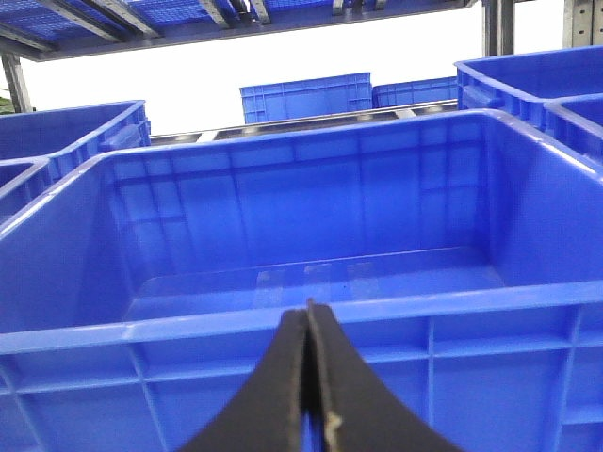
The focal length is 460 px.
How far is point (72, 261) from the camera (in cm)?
41.7
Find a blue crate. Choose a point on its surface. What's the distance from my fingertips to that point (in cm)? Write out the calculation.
Where the fingertips would meet: at (310, 342), depth ≈ 11.7 cm
Blue crate: at (344, 93), depth ≈ 155.2 cm
Ahead = object depth − fingertip depth = 155.2 − 11.7 = 143.5 cm
Right of the fingertips ≈ 15.0 cm
Down from the fingertips ≈ -43.8 cm
Straight-line distance = √(ahead² + right² + down²) = √(143.5² + 15.0² + (-43.8)²) = 150.8 cm
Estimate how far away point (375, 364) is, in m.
0.224
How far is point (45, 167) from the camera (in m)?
0.496
